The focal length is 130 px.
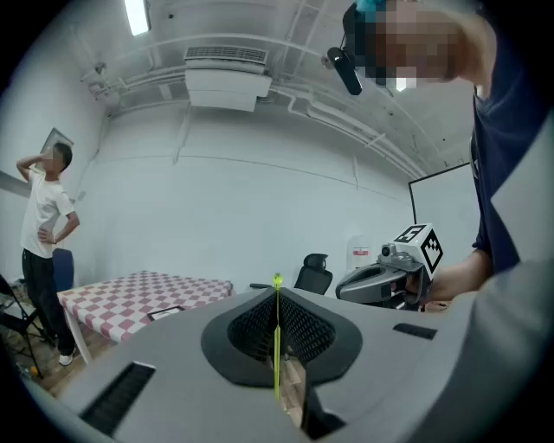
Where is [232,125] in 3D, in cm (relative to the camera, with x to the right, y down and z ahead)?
(-61.4, -134.1, 151.4)

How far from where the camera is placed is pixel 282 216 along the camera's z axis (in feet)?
4.950

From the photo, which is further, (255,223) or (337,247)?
(337,247)

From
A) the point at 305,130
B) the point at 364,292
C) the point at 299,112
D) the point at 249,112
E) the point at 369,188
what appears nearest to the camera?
the point at 364,292

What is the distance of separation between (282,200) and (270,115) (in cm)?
141.7

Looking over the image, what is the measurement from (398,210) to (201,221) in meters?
3.529

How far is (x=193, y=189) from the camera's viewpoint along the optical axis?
1.294m

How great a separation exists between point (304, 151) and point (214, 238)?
1649 millimetres

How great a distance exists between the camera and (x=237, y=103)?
4.110ft

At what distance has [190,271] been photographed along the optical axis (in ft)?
3.862

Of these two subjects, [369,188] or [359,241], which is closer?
[359,241]

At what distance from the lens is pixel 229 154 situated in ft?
4.767

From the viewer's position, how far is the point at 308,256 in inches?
52.55

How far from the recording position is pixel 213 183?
1359 mm

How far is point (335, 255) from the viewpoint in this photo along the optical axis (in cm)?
162.3

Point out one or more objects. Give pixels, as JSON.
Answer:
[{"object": "thin green star stick", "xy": [277, 332]}]

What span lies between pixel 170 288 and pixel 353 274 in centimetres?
123.7

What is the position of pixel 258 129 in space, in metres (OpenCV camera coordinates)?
(-0.260, -1.315, 1.601)
